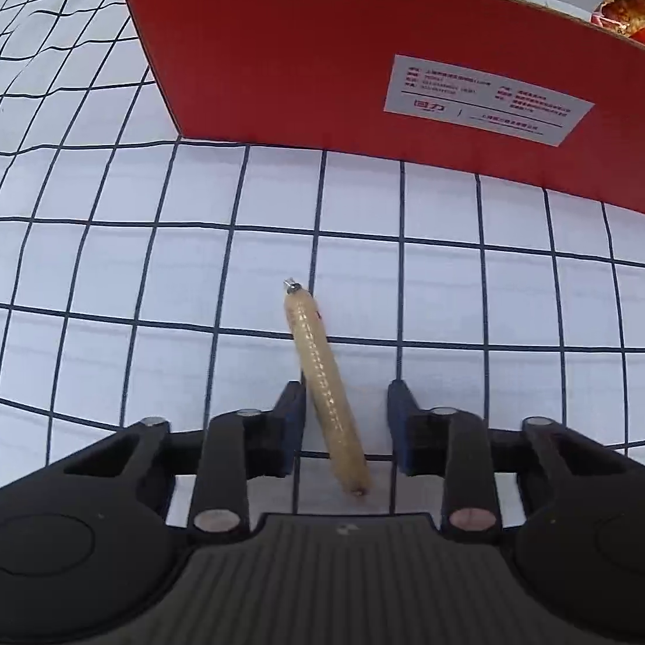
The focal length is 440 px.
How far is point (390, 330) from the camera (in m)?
0.176
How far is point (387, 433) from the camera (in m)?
0.163
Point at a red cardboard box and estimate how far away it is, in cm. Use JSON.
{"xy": [351, 69], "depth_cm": 14.5}
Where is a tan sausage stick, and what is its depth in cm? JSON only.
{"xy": [327, 384], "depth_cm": 15.7}
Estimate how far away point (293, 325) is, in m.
0.169
